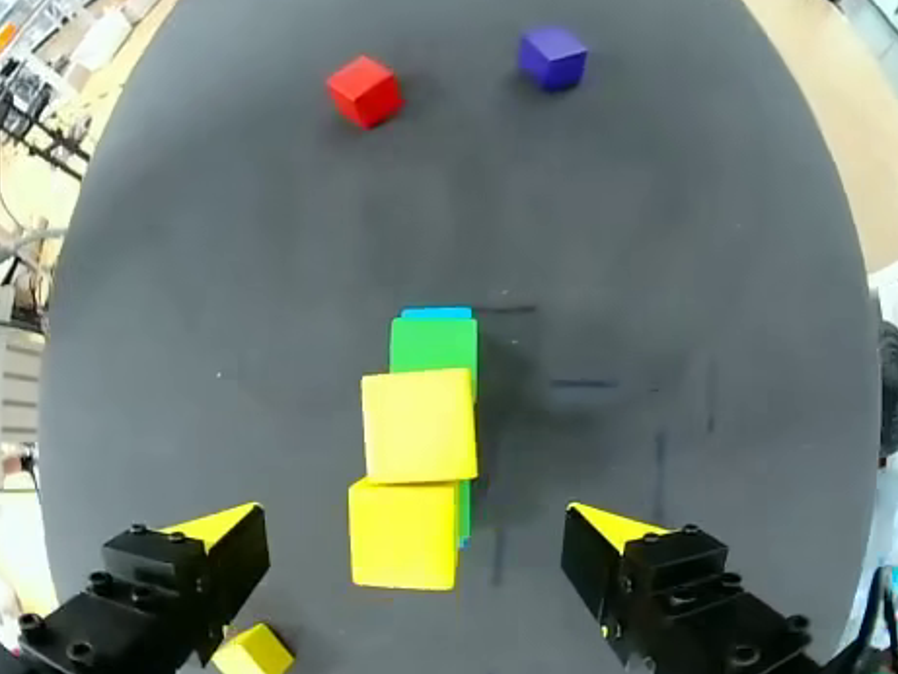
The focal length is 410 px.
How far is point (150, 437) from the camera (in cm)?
21.8
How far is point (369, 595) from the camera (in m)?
0.191
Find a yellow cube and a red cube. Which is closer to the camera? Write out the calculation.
Yellow cube: pixel (419, 413), depth ~ 11.1 cm
Red cube: pixel (363, 88), depth ~ 19.6 cm
Comparison: 11.1 < 19.6
Closer to the camera: yellow cube
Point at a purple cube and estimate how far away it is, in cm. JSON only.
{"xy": [554, 57], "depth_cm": 18.4}
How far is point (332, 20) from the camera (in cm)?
24.4
